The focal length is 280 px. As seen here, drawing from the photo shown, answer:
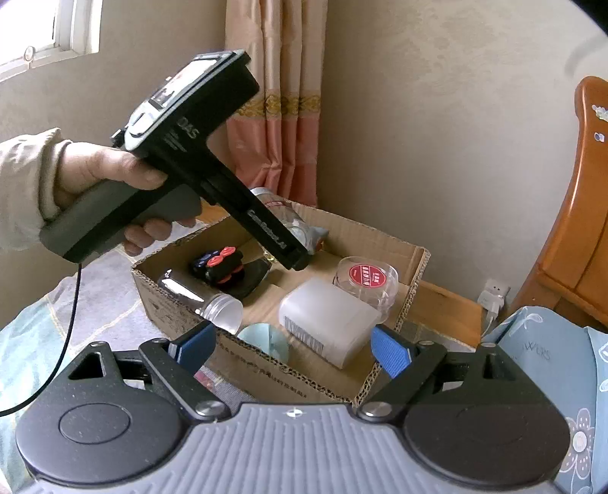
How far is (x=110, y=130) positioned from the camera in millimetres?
485

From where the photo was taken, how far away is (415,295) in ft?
1.234

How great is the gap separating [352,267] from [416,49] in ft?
2.326

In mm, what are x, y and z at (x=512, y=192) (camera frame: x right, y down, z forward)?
(610, -191, 602)

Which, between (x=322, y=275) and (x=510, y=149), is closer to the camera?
(x=322, y=275)

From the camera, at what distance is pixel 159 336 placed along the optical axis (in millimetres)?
289

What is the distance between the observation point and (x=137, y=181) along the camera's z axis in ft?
0.493

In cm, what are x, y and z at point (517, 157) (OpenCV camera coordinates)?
(60.3, -27.9, 55.0)

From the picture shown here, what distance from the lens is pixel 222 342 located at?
0.699 feet

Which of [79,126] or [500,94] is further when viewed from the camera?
[500,94]

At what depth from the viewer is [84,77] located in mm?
370

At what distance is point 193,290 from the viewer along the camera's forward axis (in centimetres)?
26.8

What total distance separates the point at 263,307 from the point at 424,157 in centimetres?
68.9

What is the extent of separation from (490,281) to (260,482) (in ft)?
3.153

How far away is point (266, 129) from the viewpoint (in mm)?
647

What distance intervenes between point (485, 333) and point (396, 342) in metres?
0.826

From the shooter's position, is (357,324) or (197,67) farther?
(357,324)

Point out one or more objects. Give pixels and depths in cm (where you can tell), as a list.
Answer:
- white block [327,319]: 25.5 cm
- red lid [366,281]: 31.0 cm
- black-and-red toy [220,266]: 31.2 cm
- box [411,287]
- pale blue round case [266,340]: 24.9 cm
- clear jar [207,300]
